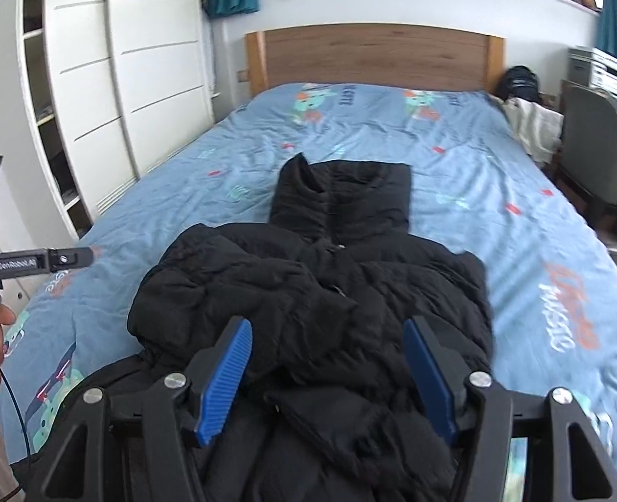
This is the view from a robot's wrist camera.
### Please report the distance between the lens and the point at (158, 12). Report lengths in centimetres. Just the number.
104.3

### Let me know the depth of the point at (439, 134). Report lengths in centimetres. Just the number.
105.8

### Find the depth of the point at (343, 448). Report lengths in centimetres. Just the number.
22.9

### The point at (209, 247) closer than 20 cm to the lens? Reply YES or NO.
NO

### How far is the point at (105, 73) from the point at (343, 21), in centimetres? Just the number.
132.5

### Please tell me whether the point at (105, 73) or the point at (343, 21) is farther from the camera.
point at (343, 21)

